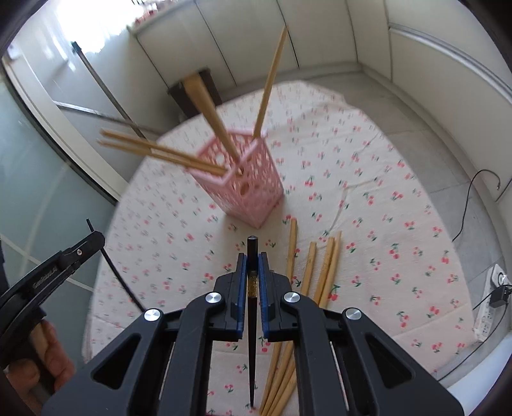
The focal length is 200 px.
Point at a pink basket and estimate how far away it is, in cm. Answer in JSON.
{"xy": [248, 195], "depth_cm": 21.5}
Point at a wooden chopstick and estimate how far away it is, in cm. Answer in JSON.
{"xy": [271, 77], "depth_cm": 15.2}
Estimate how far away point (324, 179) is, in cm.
26.2
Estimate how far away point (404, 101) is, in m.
0.624
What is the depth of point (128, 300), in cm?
26.2
